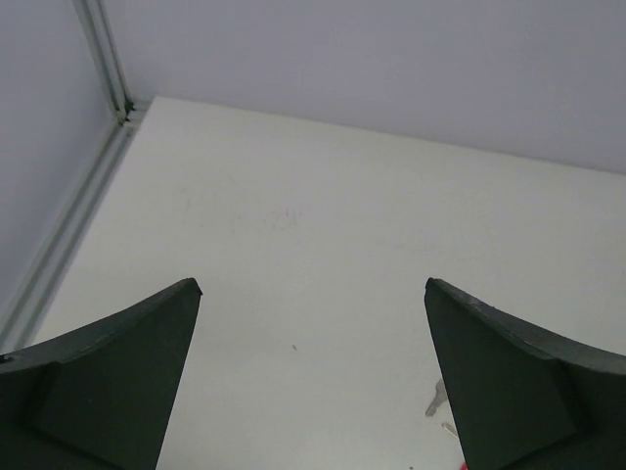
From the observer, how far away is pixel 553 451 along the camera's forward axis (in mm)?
71

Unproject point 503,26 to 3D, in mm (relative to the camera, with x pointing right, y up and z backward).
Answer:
(275, 312, -553)

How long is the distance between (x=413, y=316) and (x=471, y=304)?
0.416 m

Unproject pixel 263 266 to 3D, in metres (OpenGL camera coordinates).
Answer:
(-0.069, -0.035, -0.518)

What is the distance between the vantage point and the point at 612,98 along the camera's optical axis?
0.634 meters

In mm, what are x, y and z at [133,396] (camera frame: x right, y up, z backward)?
(-46, -39, -96)

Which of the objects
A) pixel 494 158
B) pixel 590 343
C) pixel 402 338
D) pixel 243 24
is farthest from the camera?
pixel 494 158

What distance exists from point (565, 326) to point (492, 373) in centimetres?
55.0

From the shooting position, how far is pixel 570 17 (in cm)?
53.5

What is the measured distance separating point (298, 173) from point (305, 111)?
0.498 ft

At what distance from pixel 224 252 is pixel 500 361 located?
1.522 feet

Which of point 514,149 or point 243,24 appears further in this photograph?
point 514,149

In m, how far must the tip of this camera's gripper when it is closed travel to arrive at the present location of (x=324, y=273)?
0.378

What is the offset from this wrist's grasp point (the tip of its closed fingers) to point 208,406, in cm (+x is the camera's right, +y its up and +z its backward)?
(-11.3, -16.2, -26.4)

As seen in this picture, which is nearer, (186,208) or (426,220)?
(186,208)

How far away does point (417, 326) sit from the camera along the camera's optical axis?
50.2 cm

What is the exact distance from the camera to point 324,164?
2.112ft

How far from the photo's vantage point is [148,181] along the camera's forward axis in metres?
0.570

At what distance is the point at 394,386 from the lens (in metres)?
0.455

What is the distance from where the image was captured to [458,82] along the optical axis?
633 millimetres

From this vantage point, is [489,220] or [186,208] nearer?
[186,208]

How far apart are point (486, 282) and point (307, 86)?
432mm

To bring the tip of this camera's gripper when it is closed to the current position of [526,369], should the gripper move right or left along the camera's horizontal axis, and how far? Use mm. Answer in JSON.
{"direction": "right", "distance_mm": 45}

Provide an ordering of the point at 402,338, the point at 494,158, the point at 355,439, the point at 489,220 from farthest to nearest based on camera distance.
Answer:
the point at 494,158 > the point at 489,220 > the point at 402,338 > the point at 355,439

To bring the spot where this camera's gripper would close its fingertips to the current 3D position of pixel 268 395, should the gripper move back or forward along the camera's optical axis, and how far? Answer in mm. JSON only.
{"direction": "forward", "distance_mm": 279}

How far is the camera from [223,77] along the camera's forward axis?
658 millimetres

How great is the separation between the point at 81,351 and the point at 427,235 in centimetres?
56.1
